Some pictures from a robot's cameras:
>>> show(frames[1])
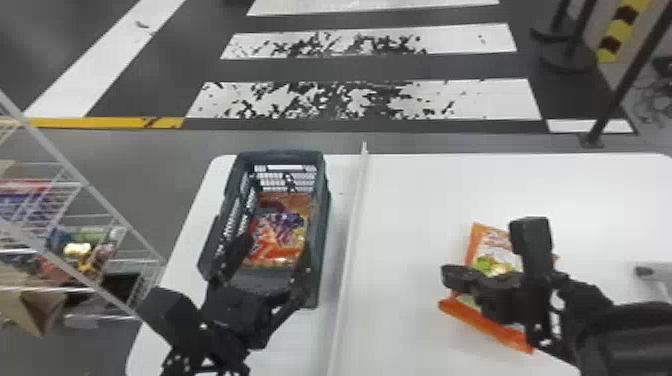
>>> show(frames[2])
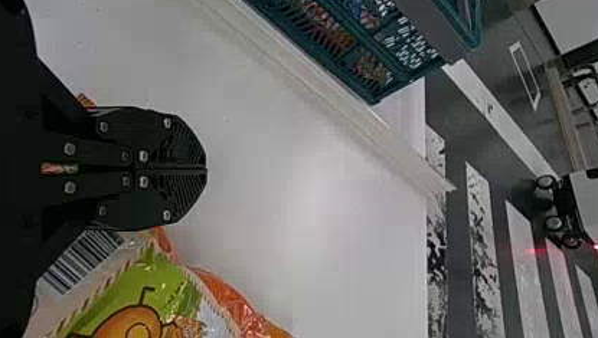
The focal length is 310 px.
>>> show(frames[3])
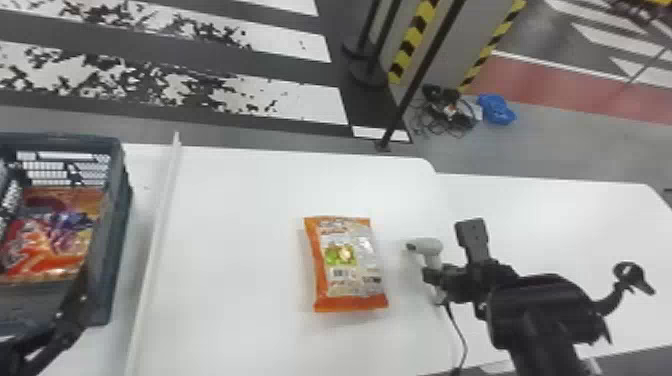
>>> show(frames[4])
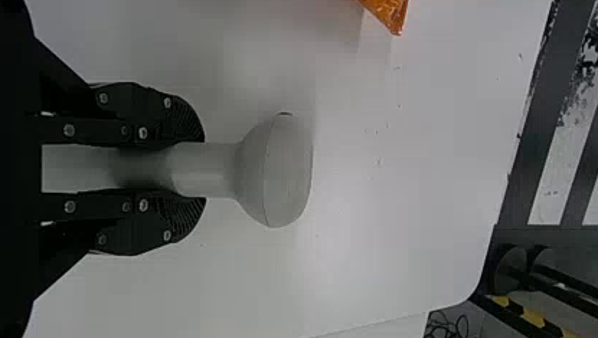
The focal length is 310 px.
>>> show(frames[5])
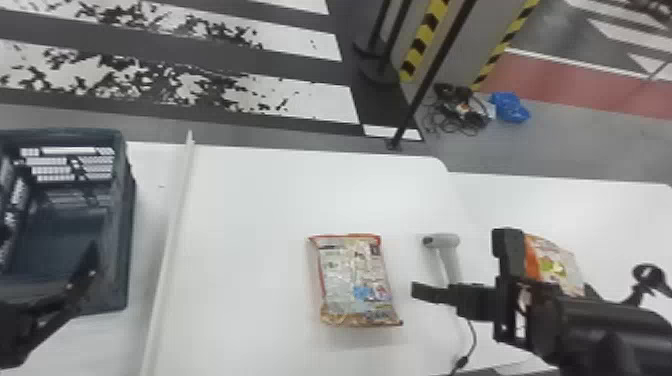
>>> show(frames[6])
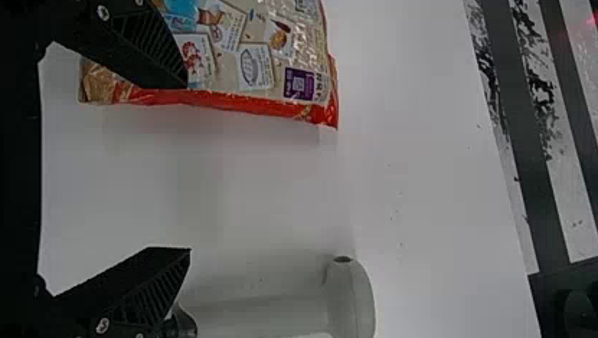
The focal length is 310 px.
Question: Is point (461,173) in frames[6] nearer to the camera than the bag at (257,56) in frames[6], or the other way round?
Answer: the bag at (257,56) in frames[6]

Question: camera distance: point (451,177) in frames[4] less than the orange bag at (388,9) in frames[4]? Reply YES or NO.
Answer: NO

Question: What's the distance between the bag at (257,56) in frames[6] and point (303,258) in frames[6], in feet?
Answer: 0.6 feet

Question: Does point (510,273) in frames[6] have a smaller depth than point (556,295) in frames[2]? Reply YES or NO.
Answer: YES

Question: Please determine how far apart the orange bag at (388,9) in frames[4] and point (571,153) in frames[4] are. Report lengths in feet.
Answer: 7.9 feet

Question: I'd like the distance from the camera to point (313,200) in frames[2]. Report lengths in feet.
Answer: 1.1 feet

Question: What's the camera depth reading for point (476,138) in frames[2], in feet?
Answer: 9.3 feet

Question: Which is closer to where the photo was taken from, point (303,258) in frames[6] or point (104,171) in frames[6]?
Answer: point (104,171) in frames[6]

